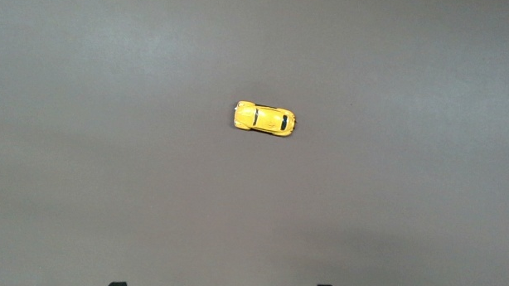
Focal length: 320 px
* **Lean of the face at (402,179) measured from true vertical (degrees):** 90 degrees
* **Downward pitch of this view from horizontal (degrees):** 86 degrees
